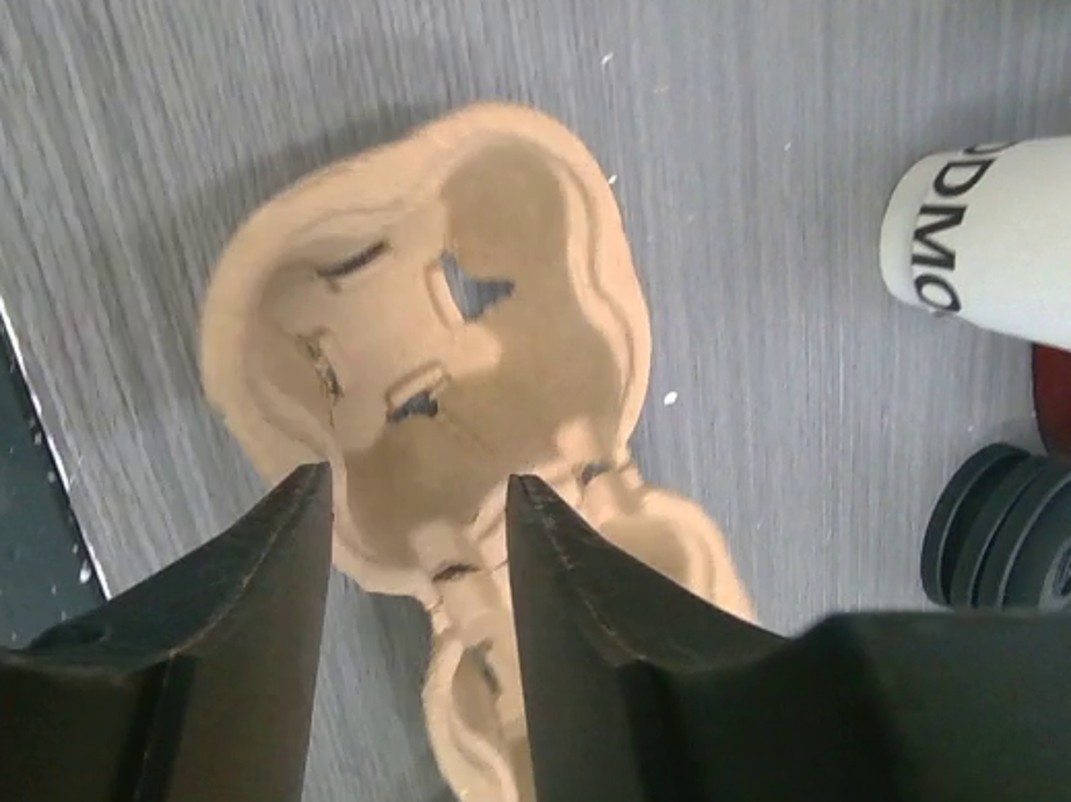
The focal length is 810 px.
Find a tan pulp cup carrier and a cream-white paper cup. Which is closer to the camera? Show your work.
Tan pulp cup carrier: at (424, 320), depth ≈ 20.9 cm
Cream-white paper cup: at (985, 227), depth ≈ 27.6 cm
Compare the depths: 20.9 < 27.6
Answer: tan pulp cup carrier
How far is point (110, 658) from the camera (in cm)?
6.5
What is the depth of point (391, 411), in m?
0.21
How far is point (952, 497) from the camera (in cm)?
38.1
